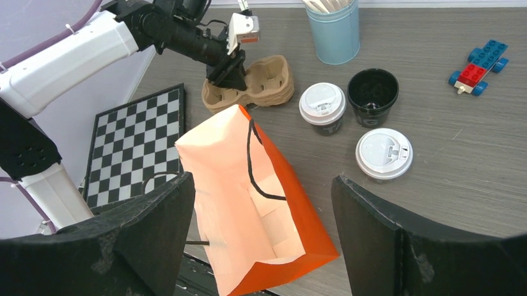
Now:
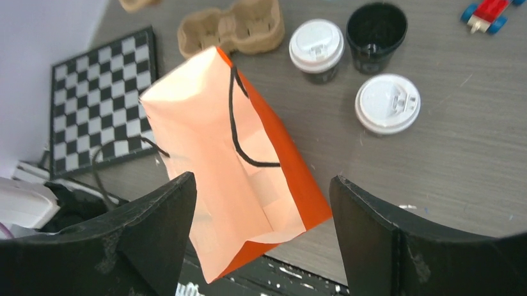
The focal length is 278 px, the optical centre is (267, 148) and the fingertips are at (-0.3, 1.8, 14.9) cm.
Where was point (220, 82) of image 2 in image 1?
[240, 131]
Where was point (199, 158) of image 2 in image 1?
[219, 196]
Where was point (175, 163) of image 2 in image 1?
[200, 197]
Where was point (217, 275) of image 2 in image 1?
[229, 292]
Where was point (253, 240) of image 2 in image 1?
[262, 261]
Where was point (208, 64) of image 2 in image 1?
[231, 117]
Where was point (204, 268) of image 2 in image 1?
[219, 287]
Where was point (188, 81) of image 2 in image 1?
[214, 130]
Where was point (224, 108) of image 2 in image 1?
[243, 153]
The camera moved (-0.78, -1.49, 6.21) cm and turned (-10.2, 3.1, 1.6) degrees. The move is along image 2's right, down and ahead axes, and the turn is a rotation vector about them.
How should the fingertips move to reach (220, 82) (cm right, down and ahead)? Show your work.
Match in image 1: (240, 131)
Lens distortion: small
Without the rotation = (240, 131) rotated by (10.2, -3.1, -1.6) degrees = (223, 81)
Shift in x = 223 - 220 = 3 px, too small to triangulate
Depth: about 33.1 cm
Right of the camera = (x - centre x) * depth / focal length = (220 - 267) * 33.1 / 278 = -5.6 cm
Down from the camera = (y - centre y) * depth / focal length = (82 - 148) * 33.1 / 278 = -7.9 cm
From the fingertips = (right, down, depth) - fingertips = (-5.6, -7.9, 33.1) - (-0.3, 1.8, 14.9) = (-5.3, -9.7, 18.2) cm
If I closed now, would that point be between the fingertips? no
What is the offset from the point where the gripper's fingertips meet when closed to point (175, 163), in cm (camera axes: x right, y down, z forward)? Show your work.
Match in image 1: (200, 197)
Lens distortion: small
Without the rotation = (200, 197) rotated by (10.2, -3.1, -1.6) degrees = (186, 149)
Shift in y = 149 - 163 = -14 px
Pixels from centre = 149 - 148 = 1 px
Depth = (focal length * move down - pixels from centre * move ahead) / shift = (278 * (-1.49) - 1 * 6.21) / (-14) = (-414.22 - 6.21) / (-14) = -420.43 / (-14) = 30.0 cm
Right of the camera = (x - centre x) * depth / focal length = (175 - 267) * 30.0 / 278 = -9.9 cm
Down from the camera = (y - centre y) * depth / focal length = (163 - 148) * 30.0 / 278 = 1.6 cm
From the fingertips = (right, down, depth) - fingertips = (-9.9, 1.6, 30.0) - (-0.3, 1.8, 14.9) = (-9.6, -0.2, 15.1) cm
If I closed now, would that point be between the fingertips? no
